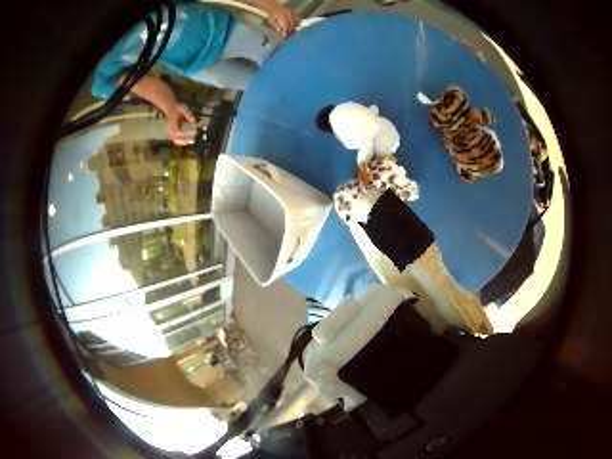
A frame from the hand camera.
- Not the pixel distance, the real one: how far is the white toy @ (360, 129) from the white open container @ (268, 215)?
- 38.7 centimeters
- Not the pixel distance, the real one: how far is the surface at (255, 153) from the spotted toy @ (377, 180)?
- 47.4 centimeters
- Not the pixel distance, the real one: how far is the surface at (228, 194) from the surface at (192, 232)?
- 189.7 centimeters
- Not the pixel distance, the real one: how far is the surface at (414, 148) from the surface at (190, 293)?
- 333.1 centimeters
- Not the pixel distance, the real one: how far is the surface at (194, 297) from the surface at (178, 270)?
- 88.7 centimeters
